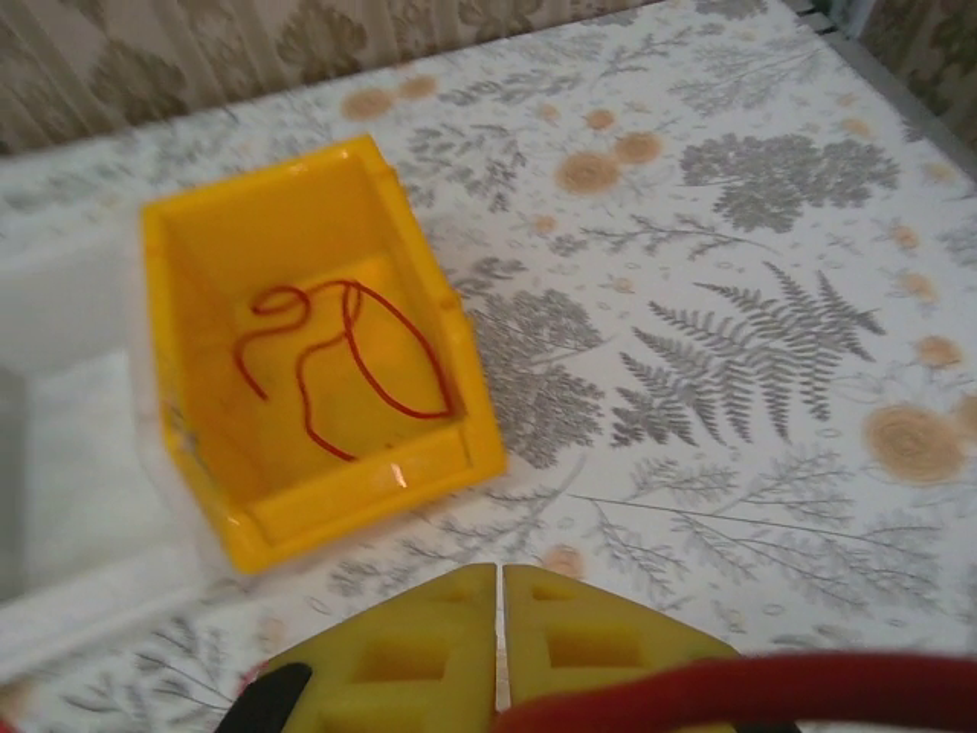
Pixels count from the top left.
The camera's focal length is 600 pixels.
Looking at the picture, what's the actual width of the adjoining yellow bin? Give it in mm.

Best guess: 121 mm.

